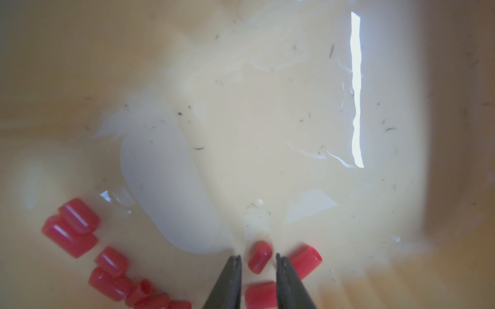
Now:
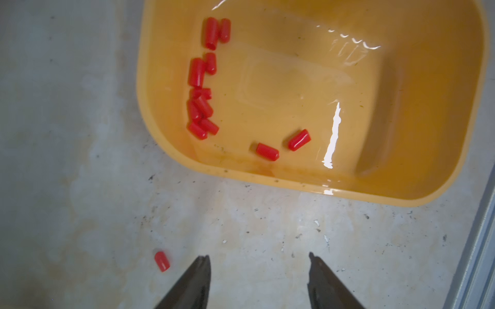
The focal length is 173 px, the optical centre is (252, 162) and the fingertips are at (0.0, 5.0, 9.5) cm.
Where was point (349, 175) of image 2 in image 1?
[415, 247]
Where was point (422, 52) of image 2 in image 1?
out of view
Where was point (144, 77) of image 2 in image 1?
out of view
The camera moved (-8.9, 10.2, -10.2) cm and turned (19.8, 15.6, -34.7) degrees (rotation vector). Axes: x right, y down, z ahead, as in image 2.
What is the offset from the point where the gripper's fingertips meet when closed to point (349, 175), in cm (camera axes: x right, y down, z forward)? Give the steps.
Match in image 1: (415, 247)
Lens distortion: small
Without the rotation = (415, 247) rotated by (-19.8, -15.6, 34.7) degrees = (282, 400)
Disparity in y = 400 − 175 = 225 px
Pixels from centre = 400 − 162 = 238 px
Depth = (focal length × move down − pixels from centre × move ahead) ÷ disparity = (173 × 10.2 − 238 × (-10.2)) ÷ 225 = (1764.6 − (-2427.6)) ÷ 225 = 4192.2 ÷ 225 = 18.6 cm
Right of the camera = (x − centre x) × depth ÷ focal length = (349 − 252) × 18.6 ÷ 173 = 10.4 cm
Down from the camera = (y − centre y) × depth ÷ focal length = (175 − 162) × 18.6 ÷ 173 = 1.4 cm
Offset = (right, down, depth) − fingertips = (10.4, 1.4, 18.6) − (0.0, 5.0, 9.5) = (10.4, -3.6, 9.1) cm
Between the fingers? no
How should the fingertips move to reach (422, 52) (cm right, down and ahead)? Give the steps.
Match in image 1: out of view, so can't triangulate
Depth by eye ≈ 17.0 cm
Right of the camera ≈ 16.7 cm
Down from the camera ≈ -10.2 cm
Offset = (right, down, depth) − fingertips = (16.7, -10.2, 17.0) − (0.0, 5.0, 9.5) = (16.7, -15.2, 7.5) cm
Between the fingers? no
